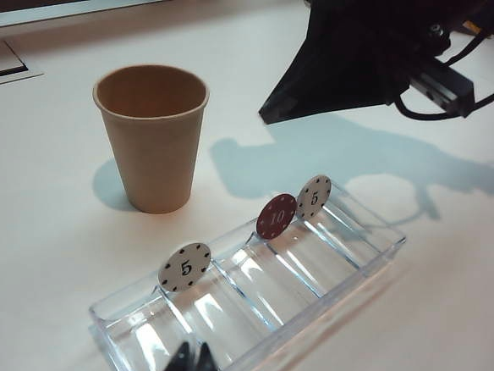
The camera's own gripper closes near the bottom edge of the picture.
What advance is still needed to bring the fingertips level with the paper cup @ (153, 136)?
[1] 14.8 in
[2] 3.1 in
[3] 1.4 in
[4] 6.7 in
4
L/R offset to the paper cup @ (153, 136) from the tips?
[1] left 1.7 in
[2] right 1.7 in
1
